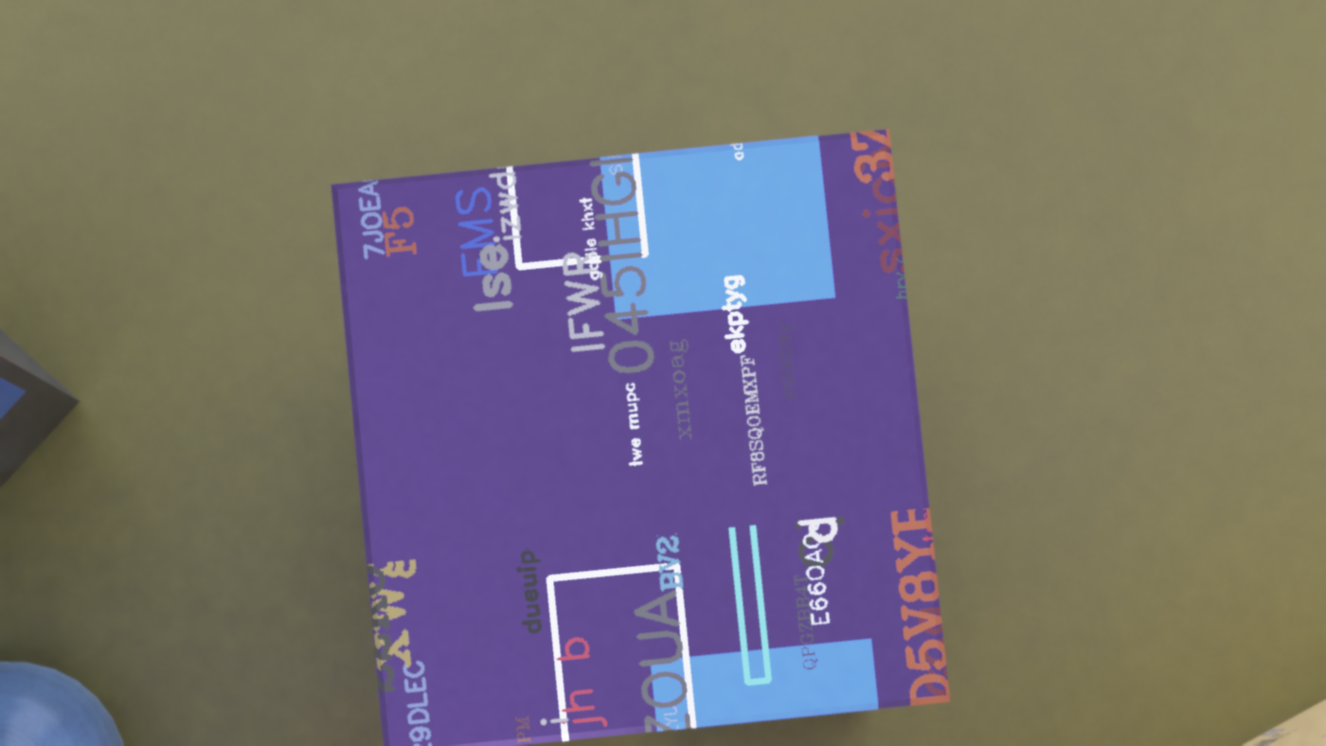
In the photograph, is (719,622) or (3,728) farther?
(3,728)

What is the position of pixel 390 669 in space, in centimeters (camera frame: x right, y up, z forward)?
(-3.3, -3.6, 47.5)

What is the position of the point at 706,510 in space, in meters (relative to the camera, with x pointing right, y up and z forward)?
(0.005, -0.017, 0.477)

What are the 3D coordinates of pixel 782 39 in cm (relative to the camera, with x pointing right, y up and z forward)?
(2.0, 5.7, 66.6)

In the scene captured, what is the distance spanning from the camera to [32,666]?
0.633 m

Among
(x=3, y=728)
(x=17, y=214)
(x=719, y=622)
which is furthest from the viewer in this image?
(x=17, y=214)

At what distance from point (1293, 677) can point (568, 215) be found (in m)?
0.223

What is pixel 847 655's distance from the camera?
47.6cm

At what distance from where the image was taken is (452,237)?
0.480m

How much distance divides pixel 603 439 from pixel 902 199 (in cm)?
19.6

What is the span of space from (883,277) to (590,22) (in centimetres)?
19.7

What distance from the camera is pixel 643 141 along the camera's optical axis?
26.17 inches

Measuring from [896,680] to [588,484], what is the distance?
4.5 cm

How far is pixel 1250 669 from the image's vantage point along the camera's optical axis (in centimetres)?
65.7

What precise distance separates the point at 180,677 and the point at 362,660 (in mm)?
31

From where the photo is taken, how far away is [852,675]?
18.72 inches

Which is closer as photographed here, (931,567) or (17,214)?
(931,567)

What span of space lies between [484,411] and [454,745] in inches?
1.61

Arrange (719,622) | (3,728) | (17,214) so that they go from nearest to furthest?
(719,622) < (3,728) < (17,214)

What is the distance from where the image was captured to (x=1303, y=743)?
0.598 m

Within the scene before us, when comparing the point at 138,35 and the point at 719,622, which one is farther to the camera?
the point at 138,35

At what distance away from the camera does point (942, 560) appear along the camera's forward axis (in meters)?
0.658

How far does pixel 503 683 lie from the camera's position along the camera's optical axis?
0.475 metres
